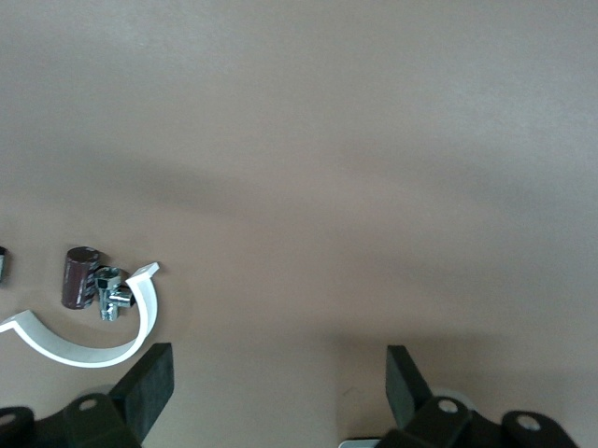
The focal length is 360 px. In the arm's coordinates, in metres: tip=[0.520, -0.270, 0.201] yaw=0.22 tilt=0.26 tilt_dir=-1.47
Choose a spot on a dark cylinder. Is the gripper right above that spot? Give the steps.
Dark cylinder: pixel (78, 276)
Spot straight below the gripper: (297, 221)
Error right in the picture ~ -0.221 m
Error up in the picture ~ -0.050 m
Picture right, in the arm's axes = (cos(yaw), sin(yaw)) = (cos(0.22), sin(0.22)) = (0.976, 0.218)
Picture up, in the arm's axes = (-sin(yaw), cos(yaw)) = (-0.218, 0.976)
Move = error right * picture right + error up * picture up = -0.221 * (0.976, 0.218) + (-0.050) * (-0.218, 0.976) = (-0.205, -0.097) m
Target = tip + move = (0.520, -0.270) + (-0.205, -0.097) = (0.315, -0.367) m
Distance to move = sqrt((-0.205)**2 + (-0.097)**2) = 0.227 m
Lined up (within 0.02 m)? 0.227 >= 0.02, so no
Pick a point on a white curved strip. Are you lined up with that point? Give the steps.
White curved strip: pixel (85, 351)
Spot straight below the gripper: (297, 221)
Error right in the picture ~ -0.253 m
Error up in the picture ~ -0.159 m
Picture right, in the arm's axes = (cos(yaw), sin(yaw)) = (cos(0.22), sin(0.22)) = (0.976, 0.218)
Picture up, in the arm's axes = (-sin(yaw), cos(yaw)) = (-0.218, 0.976)
Move = error right * picture right + error up * picture up = -0.253 * (0.976, 0.218) + (-0.159) * (-0.218, 0.976) = (-0.212, -0.210) m
Target = tip + move = (0.520, -0.270) + (-0.212, -0.210) = (0.308, -0.480) m
Distance to move = sqrt((-0.212)**2 + (-0.210)**2) = 0.298 m
Lined up (within 0.02 m)? 0.298 >= 0.02, so no
